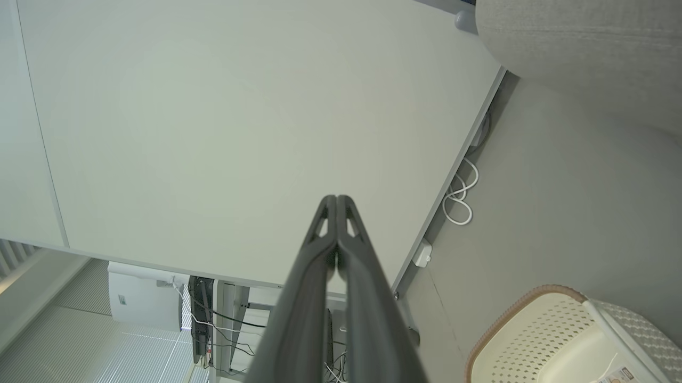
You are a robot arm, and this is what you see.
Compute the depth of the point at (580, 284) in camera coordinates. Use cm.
Looks like 45.4 cm.
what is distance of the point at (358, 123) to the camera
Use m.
Approximately 0.715 m.
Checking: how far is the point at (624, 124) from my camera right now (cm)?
The camera is 42.7 cm from the point at (624, 124).
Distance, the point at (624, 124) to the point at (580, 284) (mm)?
About 293 mm.
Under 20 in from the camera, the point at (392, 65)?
no
